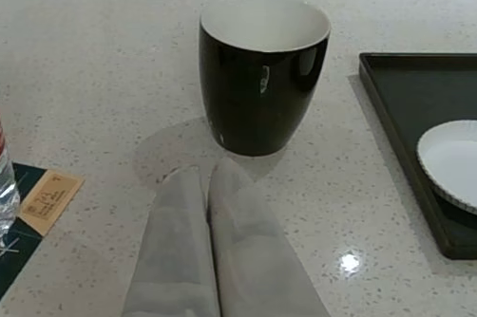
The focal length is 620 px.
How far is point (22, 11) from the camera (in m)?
0.683
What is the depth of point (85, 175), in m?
0.465
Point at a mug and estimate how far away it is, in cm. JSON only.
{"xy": [263, 32], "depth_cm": 48.1}
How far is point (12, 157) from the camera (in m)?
0.482
